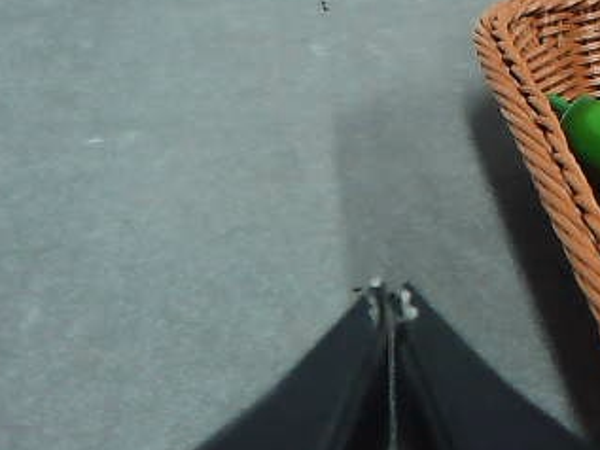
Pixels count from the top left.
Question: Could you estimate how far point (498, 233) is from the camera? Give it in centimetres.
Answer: Approximately 32 centimetres.

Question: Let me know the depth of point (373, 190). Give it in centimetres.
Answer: I'd estimate 35 centimetres.

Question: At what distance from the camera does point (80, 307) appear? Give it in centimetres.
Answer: Looks like 31 centimetres.

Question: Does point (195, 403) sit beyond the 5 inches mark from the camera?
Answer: Yes

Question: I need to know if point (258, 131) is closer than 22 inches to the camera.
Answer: Yes

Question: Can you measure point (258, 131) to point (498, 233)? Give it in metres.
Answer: I'd say 0.13 metres.

